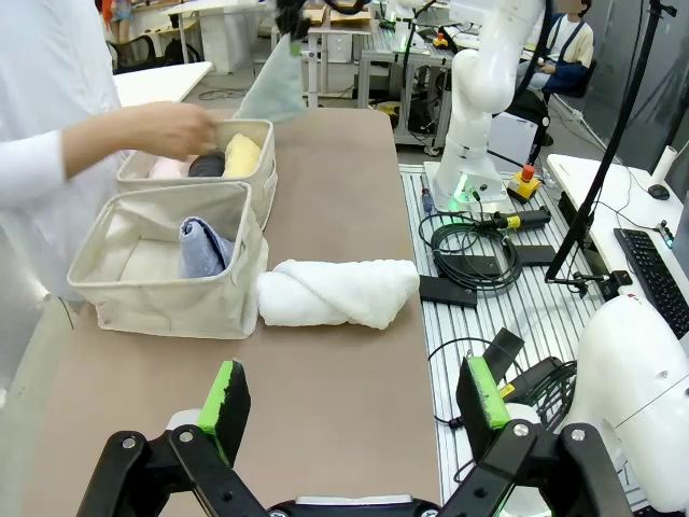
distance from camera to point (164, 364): 0.53 meters
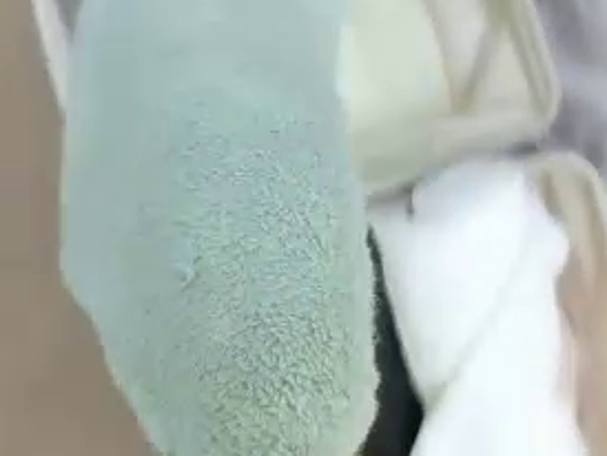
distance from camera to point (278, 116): 0.13 meters
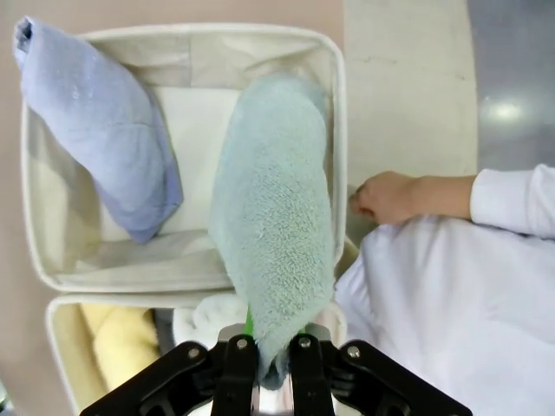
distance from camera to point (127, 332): 0.28 meters
